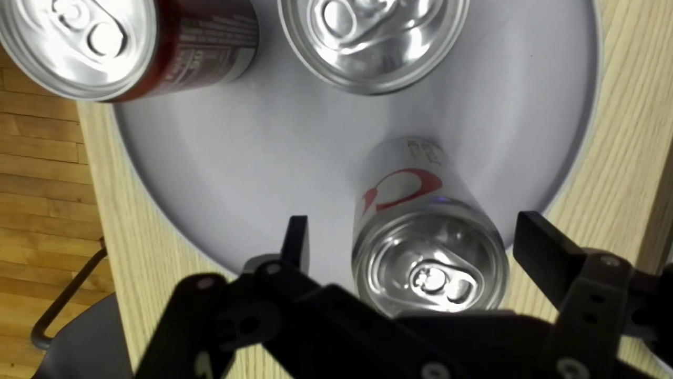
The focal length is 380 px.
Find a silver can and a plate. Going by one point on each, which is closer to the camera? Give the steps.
Silver can: at (428, 242), depth ≈ 13.2 cm
Plate: at (236, 158), depth ≈ 23.8 cm
Depths: 13.2 < 23.8
Answer: silver can
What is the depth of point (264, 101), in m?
0.225
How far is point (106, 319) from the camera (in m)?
0.673
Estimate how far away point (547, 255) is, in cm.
13.5
